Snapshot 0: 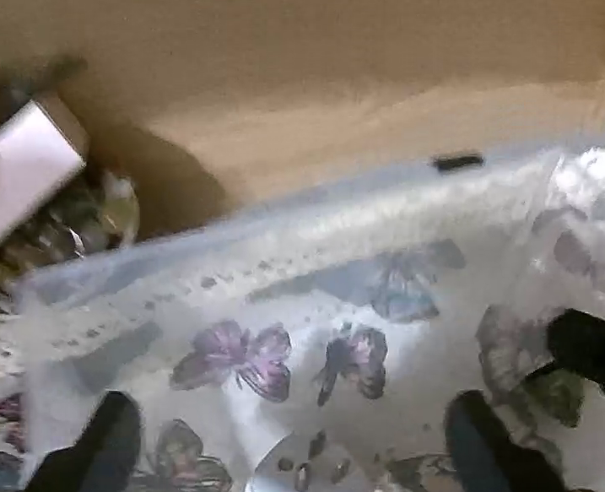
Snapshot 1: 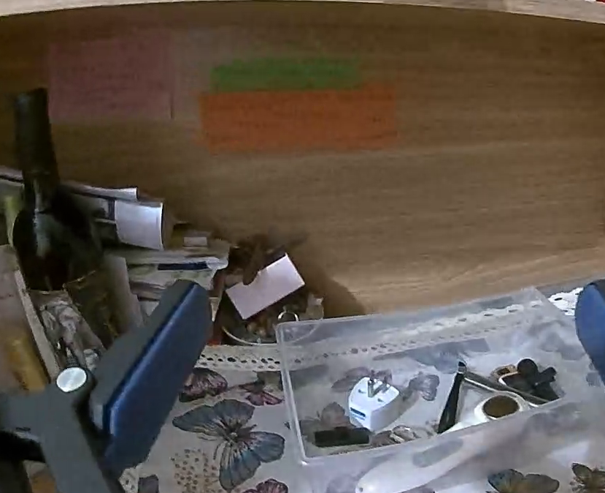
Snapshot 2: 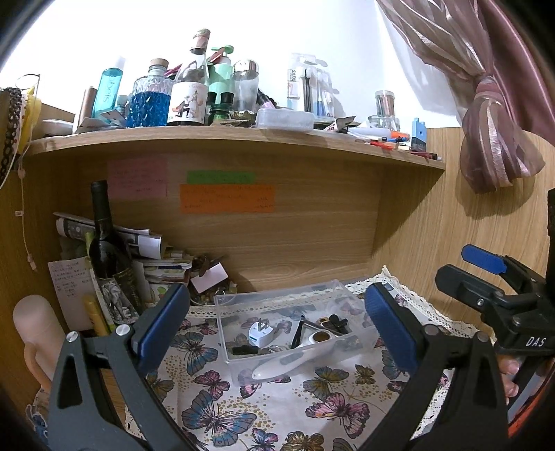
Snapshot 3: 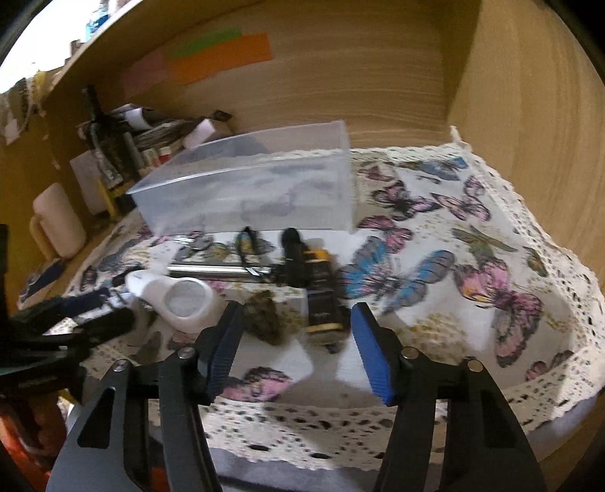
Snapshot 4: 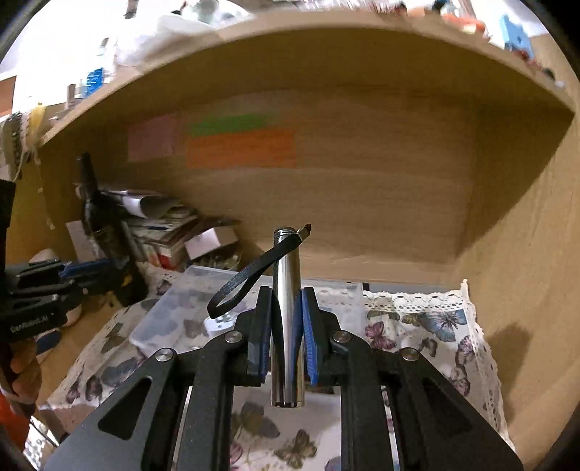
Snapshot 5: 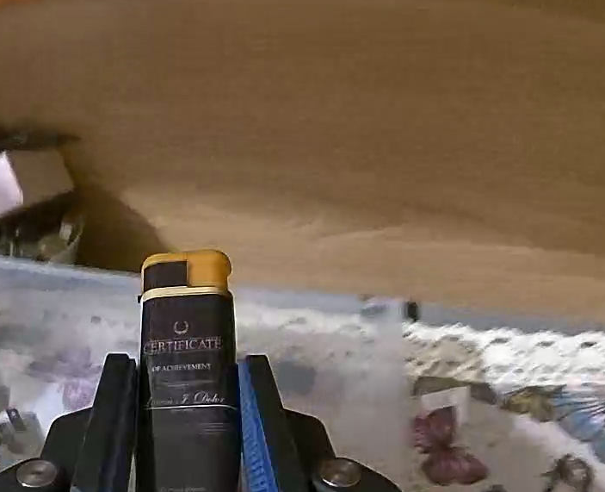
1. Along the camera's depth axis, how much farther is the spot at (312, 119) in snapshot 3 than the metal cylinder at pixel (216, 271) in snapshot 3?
That's about 20.2 centimeters.
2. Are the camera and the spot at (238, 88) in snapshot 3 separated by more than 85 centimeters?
No
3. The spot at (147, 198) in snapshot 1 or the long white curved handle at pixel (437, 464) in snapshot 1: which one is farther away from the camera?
The spot at (147, 198) in snapshot 1 is more distant.
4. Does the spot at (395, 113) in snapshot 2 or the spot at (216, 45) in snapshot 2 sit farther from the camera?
the spot at (395, 113) in snapshot 2
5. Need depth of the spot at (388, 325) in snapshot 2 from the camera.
7.9 centimeters from the camera.
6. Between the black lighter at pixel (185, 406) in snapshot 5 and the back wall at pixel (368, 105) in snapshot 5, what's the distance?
Close to 25.7 centimeters.
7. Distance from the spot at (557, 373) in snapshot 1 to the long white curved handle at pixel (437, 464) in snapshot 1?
Roughly 19.8 centimeters.
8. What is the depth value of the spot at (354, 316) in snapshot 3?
Roughly 11.2 centimeters.
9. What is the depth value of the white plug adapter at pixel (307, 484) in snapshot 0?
16.5 centimeters or so.
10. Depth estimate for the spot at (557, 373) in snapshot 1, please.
Looks like 38.8 centimeters.
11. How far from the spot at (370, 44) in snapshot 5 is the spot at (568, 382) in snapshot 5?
Looks like 23.8 centimeters.
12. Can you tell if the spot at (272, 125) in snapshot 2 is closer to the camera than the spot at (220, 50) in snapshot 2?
Yes
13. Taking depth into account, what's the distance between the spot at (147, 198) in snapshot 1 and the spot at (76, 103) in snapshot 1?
16.6 centimeters or so.
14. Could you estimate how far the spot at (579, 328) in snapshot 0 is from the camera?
Maybe 12.6 centimeters.
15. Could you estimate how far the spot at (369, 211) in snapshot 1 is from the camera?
Maybe 49.7 centimeters.
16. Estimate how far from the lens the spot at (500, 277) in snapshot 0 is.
28.0 centimeters.
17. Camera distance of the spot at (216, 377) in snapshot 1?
Somewhere near 41.1 centimeters.
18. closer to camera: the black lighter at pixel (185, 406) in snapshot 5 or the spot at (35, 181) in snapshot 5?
The black lighter at pixel (185, 406) in snapshot 5 is closer to the camera.
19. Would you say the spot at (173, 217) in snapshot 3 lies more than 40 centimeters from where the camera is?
No
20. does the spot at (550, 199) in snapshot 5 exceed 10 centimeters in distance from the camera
Yes
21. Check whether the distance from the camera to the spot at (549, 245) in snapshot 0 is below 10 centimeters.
No
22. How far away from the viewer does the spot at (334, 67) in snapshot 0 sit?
I'd say 30.6 centimeters.
